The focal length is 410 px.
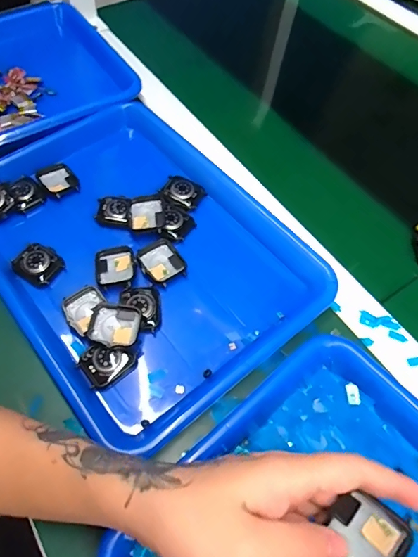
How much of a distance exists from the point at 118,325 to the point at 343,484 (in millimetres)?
206

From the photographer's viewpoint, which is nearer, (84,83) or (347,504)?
(347,504)

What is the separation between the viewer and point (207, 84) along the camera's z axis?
88.2 cm

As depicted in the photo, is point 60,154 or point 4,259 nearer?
point 4,259

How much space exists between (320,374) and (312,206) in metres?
0.776

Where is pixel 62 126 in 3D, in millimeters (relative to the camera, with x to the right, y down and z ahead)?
(-167, -174, 446)

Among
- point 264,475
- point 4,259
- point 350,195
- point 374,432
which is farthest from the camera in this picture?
point 350,195

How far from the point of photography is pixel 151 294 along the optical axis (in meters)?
0.371

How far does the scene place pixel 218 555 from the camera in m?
0.205

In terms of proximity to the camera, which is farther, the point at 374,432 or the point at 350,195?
the point at 350,195

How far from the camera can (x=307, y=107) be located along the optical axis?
941mm

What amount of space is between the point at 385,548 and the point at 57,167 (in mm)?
423

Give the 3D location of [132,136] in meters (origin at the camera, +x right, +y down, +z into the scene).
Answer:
(-0.093, -0.173, 0.484)

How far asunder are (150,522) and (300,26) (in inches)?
35.70

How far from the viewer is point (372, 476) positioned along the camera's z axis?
231 mm

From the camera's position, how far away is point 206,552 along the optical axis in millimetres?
206

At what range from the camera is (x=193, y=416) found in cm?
31.2

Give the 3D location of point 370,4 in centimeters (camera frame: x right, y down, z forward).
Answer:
(27.1, -46.5, 70.7)

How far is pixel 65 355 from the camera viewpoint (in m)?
0.341

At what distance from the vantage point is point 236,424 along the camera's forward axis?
12.27 inches

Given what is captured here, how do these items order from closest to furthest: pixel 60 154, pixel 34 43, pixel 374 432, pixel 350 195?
1. pixel 374 432
2. pixel 60 154
3. pixel 34 43
4. pixel 350 195

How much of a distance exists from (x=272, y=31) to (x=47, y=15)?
1.562 ft

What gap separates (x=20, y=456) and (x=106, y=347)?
107mm
